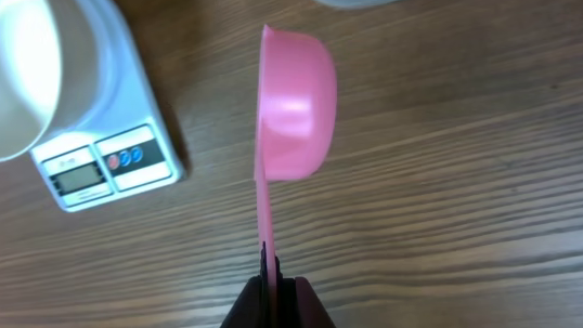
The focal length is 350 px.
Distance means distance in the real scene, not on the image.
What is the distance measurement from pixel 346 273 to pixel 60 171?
0.306 metres

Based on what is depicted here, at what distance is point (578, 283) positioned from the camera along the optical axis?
294mm

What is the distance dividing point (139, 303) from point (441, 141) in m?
0.363

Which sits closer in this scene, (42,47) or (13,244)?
(42,47)

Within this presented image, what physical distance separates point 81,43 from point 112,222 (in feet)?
0.649

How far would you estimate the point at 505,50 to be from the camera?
0.267 m

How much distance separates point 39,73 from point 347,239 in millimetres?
320

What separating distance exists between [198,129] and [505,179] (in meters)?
0.268

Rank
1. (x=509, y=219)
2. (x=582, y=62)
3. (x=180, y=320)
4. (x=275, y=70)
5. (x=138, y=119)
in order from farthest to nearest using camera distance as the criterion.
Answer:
1. (x=180, y=320)
2. (x=138, y=119)
3. (x=509, y=219)
4. (x=582, y=62)
5. (x=275, y=70)

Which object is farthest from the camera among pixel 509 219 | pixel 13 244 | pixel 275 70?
pixel 13 244

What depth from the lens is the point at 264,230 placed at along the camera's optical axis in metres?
0.107

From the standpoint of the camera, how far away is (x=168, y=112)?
0.334 m

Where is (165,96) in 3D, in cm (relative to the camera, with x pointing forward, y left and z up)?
(33.1, 12.1, 6.4)

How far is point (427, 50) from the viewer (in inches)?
10.93

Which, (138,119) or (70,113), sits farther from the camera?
(138,119)

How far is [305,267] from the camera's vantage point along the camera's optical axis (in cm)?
34.2

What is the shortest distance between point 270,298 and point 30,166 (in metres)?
0.418

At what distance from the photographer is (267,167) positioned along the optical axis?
0.147 metres

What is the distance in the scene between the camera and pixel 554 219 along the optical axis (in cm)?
28.7

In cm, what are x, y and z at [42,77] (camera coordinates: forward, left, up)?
(31.0, 22.7, 7.9)

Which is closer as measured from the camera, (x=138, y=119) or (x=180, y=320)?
(x=138, y=119)

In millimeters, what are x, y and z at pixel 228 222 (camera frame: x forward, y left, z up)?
(348, 63, -58)

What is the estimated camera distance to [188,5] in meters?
0.307
